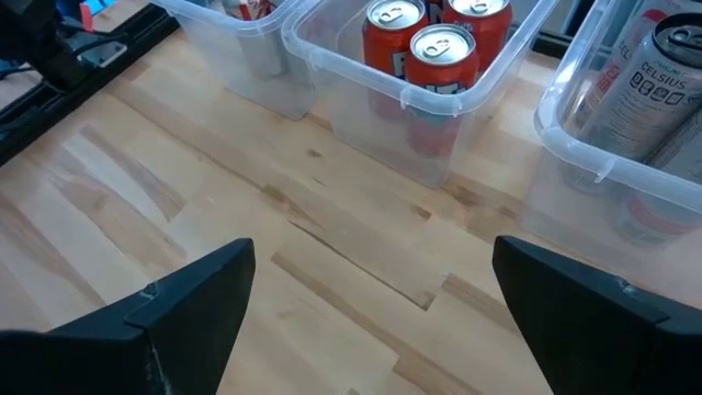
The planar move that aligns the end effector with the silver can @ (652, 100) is 0.20 m to the right and 0.03 m up.
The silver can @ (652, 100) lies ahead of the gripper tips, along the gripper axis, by 0.16 m.
